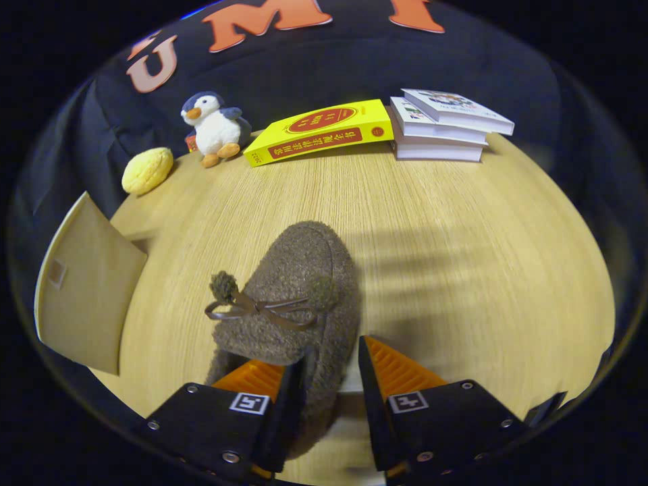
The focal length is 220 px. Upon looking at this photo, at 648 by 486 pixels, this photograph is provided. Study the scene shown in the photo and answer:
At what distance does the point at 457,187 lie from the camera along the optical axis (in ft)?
0.825

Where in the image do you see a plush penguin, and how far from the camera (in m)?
[215, 128], 0.388 m

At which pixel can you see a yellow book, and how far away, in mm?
(322, 131), 307 mm

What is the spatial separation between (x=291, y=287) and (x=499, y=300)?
190 millimetres

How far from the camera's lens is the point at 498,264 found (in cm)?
17.7

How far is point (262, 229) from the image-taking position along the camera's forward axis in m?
0.272

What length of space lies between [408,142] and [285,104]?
0.448m

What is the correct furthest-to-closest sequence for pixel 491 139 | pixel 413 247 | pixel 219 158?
pixel 219 158, pixel 491 139, pixel 413 247

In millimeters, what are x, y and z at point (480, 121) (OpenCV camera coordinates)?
(249, -230, 236)

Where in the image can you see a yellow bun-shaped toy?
(147, 171)

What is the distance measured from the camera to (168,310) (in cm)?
21.9

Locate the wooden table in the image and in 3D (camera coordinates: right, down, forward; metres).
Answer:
(466, 256), at (0.145, 0.015, 0.191)

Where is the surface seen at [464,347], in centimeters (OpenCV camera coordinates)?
(11.7, 10.0, 13.8)

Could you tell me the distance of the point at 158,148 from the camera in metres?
0.454

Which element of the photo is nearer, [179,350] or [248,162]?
[179,350]

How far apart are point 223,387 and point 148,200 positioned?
1.997ft

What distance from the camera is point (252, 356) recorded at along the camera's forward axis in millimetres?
109

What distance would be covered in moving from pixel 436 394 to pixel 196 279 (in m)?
0.274

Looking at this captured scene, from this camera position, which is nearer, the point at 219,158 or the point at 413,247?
the point at 413,247

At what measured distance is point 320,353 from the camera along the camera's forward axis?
0.116 metres

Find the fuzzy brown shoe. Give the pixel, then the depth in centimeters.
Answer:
(291, 297), 13.7 centimeters

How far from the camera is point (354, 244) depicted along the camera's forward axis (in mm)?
229
